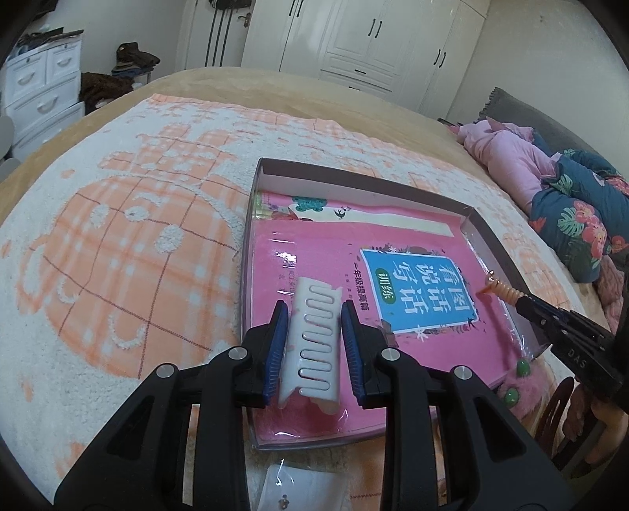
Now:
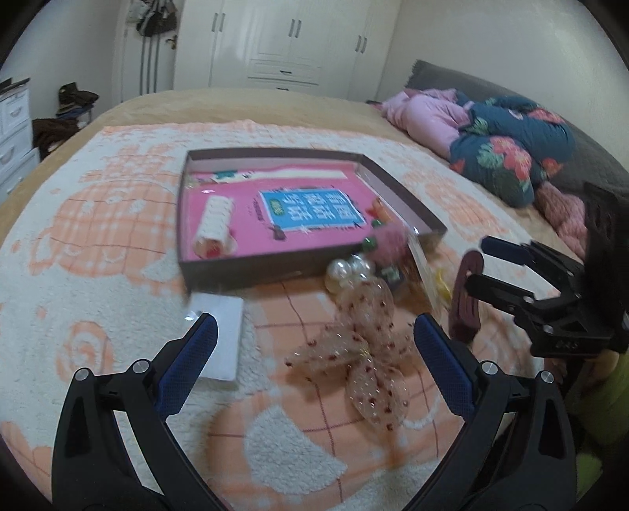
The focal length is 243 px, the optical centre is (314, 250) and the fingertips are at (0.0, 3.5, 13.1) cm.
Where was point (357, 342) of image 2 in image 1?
out of view
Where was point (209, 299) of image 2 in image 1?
[297, 476]
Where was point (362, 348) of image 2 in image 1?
out of view
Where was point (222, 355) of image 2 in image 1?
out of view
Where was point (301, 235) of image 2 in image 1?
[416, 344]
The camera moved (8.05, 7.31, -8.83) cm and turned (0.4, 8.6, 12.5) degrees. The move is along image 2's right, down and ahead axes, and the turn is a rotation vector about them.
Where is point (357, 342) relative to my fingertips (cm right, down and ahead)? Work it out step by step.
Same point in image 1: out of view, so can't triangulate
Depth by eye ≈ 14.1 cm
Right of the camera ≈ 2.6 cm
Down from the camera ≈ 5.7 cm
Offset = (right, down, depth) - fingertips = (2.6, 5.7, 14.1) - (0.0, 3.5, 13.1) = (2.6, 2.2, 1.0) cm
Is that point where the fingertips would close? no
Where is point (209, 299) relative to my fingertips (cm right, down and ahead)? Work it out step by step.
Same point in image 1: (297, 476)
Lens distortion: too large to triangulate
Depth by eye ≈ 16.2 cm
Right of the camera ≈ -7.6 cm
Down from the camera ≈ 3.5 cm
Offset = (right, down, depth) - fingertips = (-7.6, 3.5, 16.2) - (0.0, 3.5, 13.1) = (-7.6, 0.0, 3.1) cm
Is that point where the fingertips would close? no
